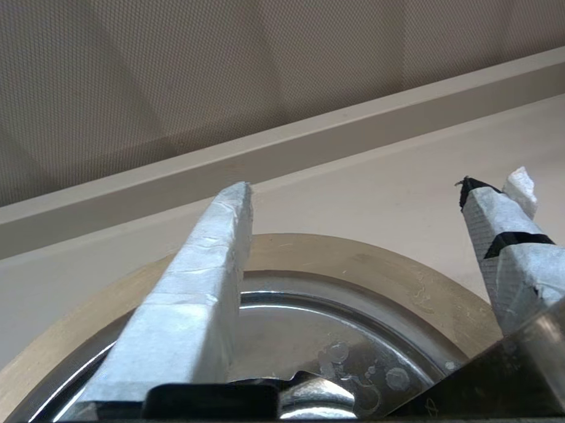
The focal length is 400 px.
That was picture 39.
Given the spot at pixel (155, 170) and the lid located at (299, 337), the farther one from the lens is the spot at pixel (155, 170).
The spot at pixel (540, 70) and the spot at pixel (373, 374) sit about 22.8 centimeters from each other.
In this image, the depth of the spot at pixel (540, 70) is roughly 24.9 centimeters.
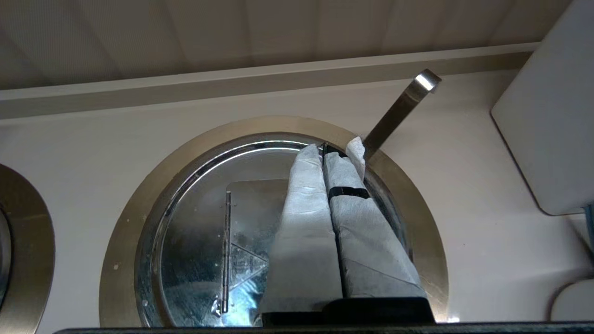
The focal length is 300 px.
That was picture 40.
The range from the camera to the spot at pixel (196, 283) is 25.1 centimeters.
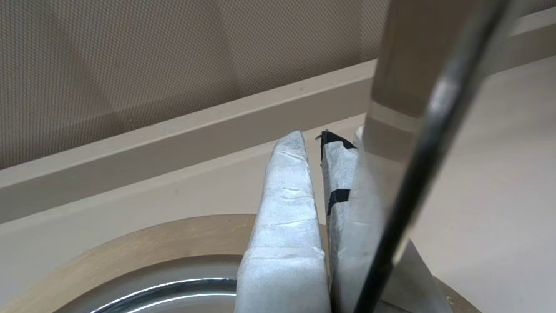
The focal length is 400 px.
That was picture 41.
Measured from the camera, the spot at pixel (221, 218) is 21.6 centimeters away.
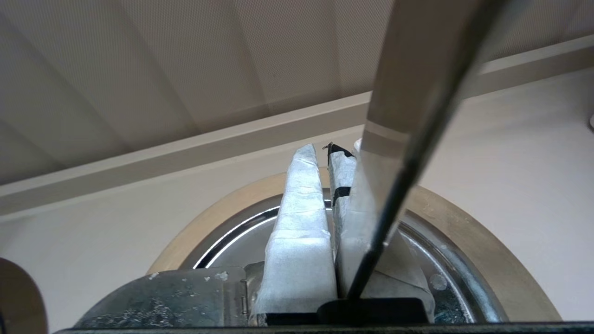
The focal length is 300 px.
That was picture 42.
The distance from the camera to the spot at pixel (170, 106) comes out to 28.1 centimeters.
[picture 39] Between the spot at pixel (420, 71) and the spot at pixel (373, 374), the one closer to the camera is the spot at pixel (373, 374).
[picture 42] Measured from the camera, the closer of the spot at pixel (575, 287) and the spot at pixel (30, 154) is the spot at pixel (575, 287).
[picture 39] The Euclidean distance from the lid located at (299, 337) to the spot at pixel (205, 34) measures 16.8 centimeters.
